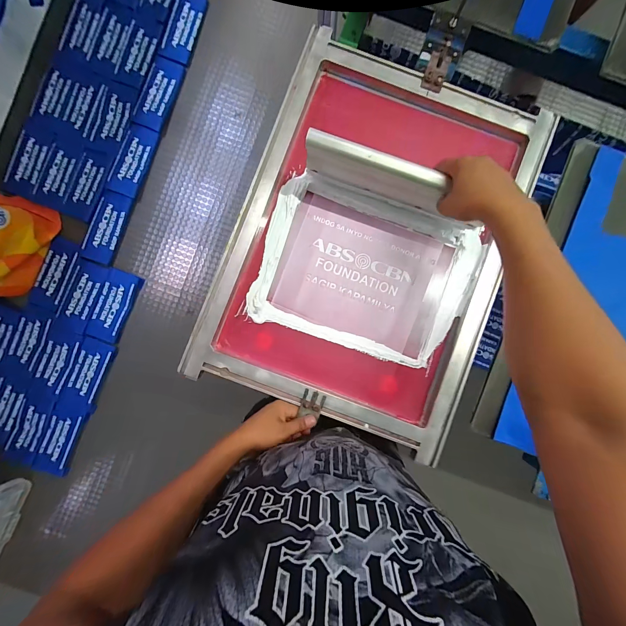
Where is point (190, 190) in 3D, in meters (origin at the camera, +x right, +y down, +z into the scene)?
(-0.580, -0.580, 1.359)

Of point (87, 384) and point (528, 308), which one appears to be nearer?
point (528, 308)

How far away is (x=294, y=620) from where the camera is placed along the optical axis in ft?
0.555

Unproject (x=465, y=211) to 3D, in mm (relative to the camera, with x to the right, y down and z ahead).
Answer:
(192, -128, 360)

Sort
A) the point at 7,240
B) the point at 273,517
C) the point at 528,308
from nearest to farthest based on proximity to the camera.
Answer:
1. the point at 273,517
2. the point at 528,308
3. the point at 7,240

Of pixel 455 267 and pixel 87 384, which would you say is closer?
pixel 455 267

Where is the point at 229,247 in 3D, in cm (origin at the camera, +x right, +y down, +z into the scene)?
(-14.8, -11.7, 51.2)

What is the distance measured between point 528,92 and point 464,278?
1376 mm

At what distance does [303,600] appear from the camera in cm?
18.0

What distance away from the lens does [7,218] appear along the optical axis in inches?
42.97

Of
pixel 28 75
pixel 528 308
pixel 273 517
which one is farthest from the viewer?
pixel 28 75

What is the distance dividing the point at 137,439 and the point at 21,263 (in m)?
0.944

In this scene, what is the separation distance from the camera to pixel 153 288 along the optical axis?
1366 millimetres

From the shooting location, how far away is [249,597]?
18.0cm

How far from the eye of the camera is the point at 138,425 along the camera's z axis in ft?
4.661

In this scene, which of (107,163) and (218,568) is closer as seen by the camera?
(218,568)

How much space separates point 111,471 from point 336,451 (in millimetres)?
1567

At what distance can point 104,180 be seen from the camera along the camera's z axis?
1.336 meters

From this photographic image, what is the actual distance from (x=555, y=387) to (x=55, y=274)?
180.1 centimetres

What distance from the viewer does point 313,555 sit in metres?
0.211

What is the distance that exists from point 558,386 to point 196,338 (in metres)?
0.494

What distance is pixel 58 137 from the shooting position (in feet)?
4.375

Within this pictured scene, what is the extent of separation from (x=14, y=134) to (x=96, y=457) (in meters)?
1.551
